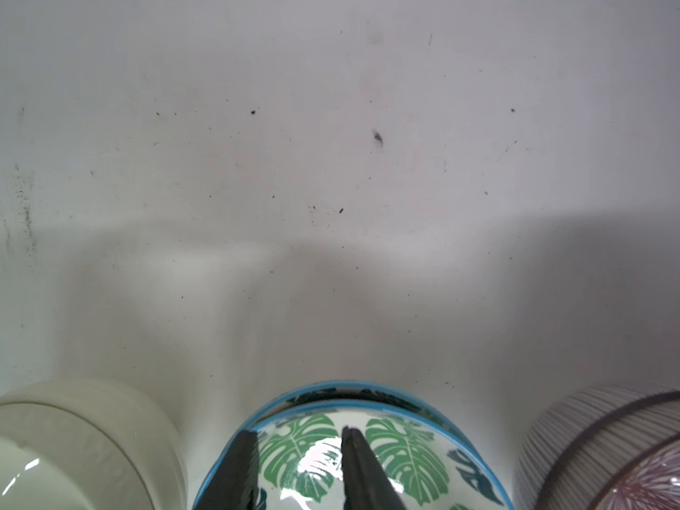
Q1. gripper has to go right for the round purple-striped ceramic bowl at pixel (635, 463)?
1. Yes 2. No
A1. 1.

